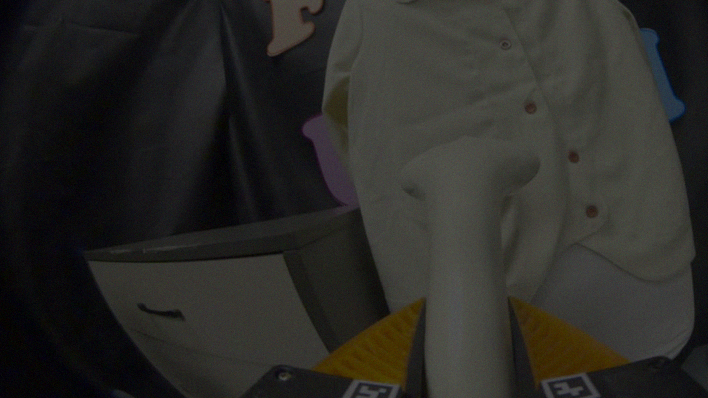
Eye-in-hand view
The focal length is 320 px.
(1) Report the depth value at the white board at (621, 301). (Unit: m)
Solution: 0.260
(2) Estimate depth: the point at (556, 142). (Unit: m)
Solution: 0.297
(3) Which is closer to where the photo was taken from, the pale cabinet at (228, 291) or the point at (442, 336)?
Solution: point at (442, 336)
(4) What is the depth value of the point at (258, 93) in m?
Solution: 0.869
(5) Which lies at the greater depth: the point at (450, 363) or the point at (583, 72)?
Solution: point at (583, 72)
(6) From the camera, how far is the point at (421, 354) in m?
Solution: 0.102
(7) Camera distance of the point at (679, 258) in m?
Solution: 0.227
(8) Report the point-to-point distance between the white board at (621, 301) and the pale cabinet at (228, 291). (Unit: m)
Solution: 0.419
